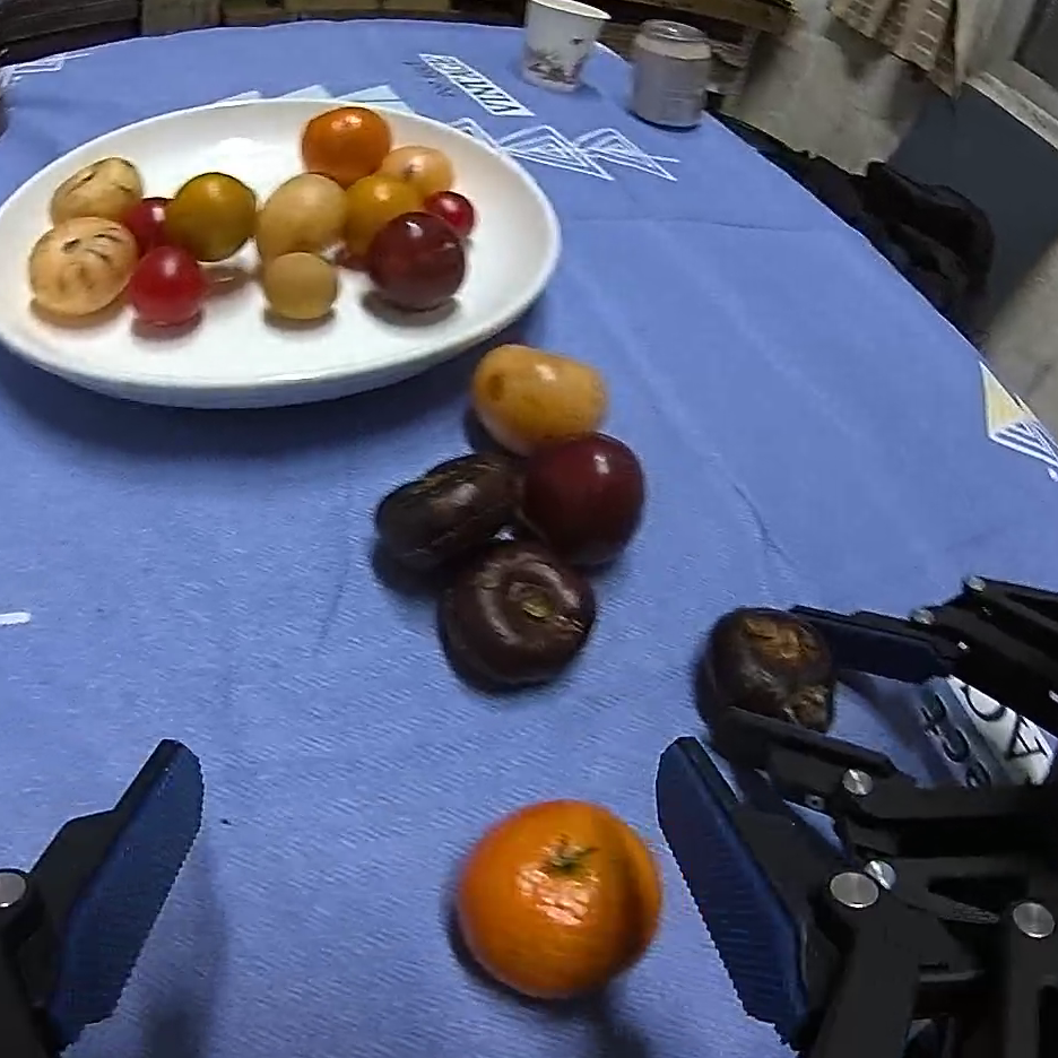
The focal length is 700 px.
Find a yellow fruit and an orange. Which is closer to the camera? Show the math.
Yellow fruit: at (536, 397), depth ≈ 21.5 cm
Orange: at (558, 898), depth ≈ 12.6 cm
Comparison: 12.6 < 21.5
Closer: orange
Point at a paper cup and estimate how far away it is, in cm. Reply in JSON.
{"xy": [562, 41], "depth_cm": 46.4}
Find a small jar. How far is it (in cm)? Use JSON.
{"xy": [671, 72], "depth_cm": 44.4}
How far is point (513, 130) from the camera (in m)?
0.43
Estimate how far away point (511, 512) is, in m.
0.19
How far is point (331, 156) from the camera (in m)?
0.30
